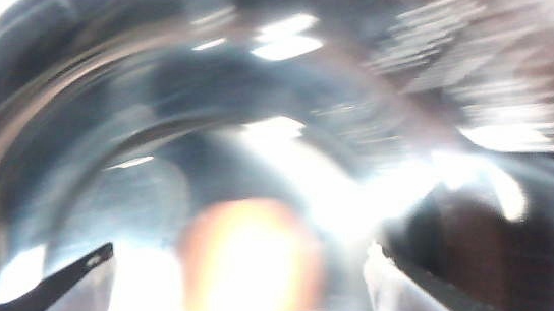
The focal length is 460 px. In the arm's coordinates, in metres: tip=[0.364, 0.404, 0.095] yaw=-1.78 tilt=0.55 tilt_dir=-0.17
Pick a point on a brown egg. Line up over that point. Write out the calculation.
Brown egg: pixel (250, 256)
Spot straight below the gripper: (243, 253)
Offset right in the picture: about 0.001 m
Offset up in the picture: about -0.001 m
Picture right, in the arm's axes = (cos(yaw), sin(yaw)) = (cos(-1.78), sin(-1.78)) = (-0.208, -0.978)
Picture up, in the arm's axes = (-sin(yaw), cos(yaw)) = (0.978, -0.208)
Move = offset right * picture right + offset up * picture up = 0.001 * (-0.208, -0.978) + (-0.001) * (0.978, -0.208) = (-0.001, -0.001) m
Goal = tip + move = (0.364, 0.404) + (-0.001, -0.001) = (0.363, 0.403) m
Distance to move = sqrt((-0.001)^2 + (-0.001)^2) = 0.001 m
Lined up already (within 0.02 m)? 0.001 < 0.02, so yes
